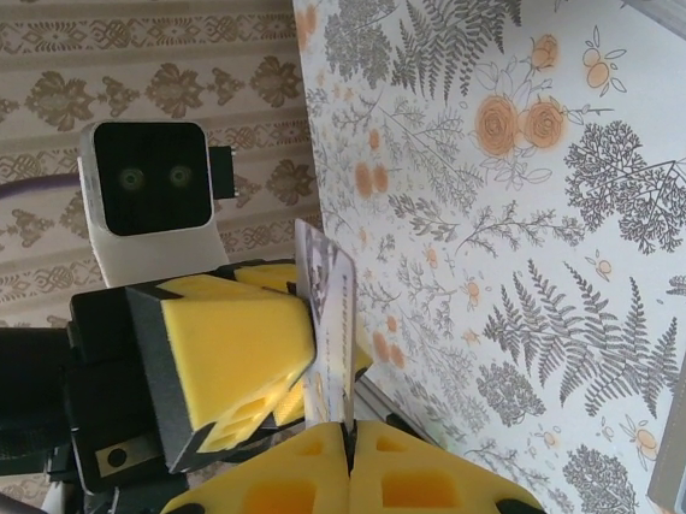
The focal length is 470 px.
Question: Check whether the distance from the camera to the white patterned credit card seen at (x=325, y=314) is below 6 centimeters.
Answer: no

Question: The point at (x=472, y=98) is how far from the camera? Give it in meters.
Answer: 0.331 meters.

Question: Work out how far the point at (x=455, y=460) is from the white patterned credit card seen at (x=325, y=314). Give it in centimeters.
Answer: About 4.3 centimeters, straight-line.

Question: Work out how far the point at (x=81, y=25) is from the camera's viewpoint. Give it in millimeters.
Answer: About 558 millimeters.

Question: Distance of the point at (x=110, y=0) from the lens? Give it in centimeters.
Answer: Approximately 56.5 centimeters.

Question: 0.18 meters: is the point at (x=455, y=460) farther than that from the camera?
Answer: no

